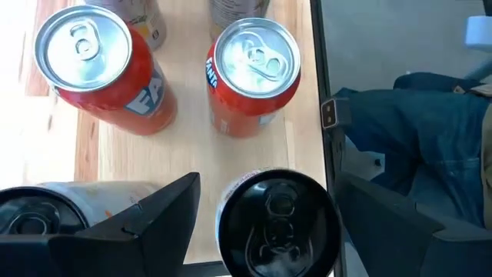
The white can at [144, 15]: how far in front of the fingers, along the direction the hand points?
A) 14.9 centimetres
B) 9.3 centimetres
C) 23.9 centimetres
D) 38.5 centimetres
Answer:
A) 14.9 centimetres
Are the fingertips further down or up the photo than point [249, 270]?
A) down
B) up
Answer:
B) up
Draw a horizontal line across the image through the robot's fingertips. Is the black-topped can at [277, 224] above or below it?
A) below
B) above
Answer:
A) below
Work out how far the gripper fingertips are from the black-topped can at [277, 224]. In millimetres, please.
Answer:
18 millimetres
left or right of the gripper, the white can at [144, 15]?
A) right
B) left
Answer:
B) left
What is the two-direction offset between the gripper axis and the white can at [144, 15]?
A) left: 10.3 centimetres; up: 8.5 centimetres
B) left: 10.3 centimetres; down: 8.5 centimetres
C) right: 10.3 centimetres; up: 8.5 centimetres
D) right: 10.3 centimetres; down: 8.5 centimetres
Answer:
A) left: 10.3 centimetres; up: 8.5 centimetres
